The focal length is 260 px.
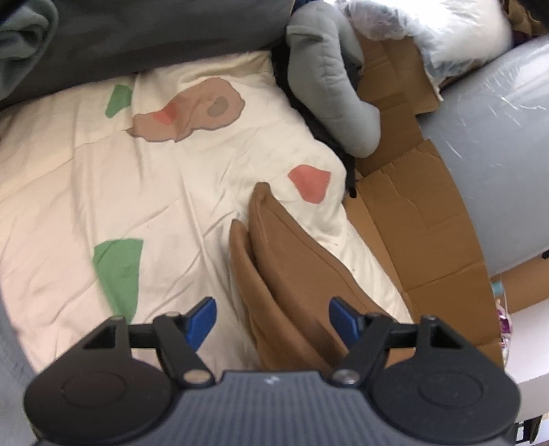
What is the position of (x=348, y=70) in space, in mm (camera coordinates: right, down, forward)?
(142, -315, 375)

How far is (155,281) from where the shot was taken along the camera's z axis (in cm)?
20.0

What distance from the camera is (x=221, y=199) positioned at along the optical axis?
0.271 metres

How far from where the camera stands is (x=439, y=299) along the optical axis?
1.631 feet

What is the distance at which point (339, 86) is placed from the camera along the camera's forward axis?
0.998ft

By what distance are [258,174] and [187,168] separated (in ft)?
0.281

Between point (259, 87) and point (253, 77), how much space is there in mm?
28

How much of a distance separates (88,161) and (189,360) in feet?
0.756

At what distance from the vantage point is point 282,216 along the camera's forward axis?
0.304 meters

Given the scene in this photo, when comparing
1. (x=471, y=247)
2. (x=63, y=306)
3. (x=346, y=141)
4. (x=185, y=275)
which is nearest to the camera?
(x=63, y=306)

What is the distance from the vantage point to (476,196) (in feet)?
1.375

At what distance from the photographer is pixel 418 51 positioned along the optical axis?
33.5 centimetres

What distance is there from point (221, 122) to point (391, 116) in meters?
0.384

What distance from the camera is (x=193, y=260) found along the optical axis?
232 mm

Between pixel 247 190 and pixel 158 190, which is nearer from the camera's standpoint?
pixel 158 190

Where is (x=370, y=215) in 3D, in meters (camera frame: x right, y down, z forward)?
(0.239, -0.060, 0.577)

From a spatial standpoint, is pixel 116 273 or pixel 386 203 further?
pixel 386 203

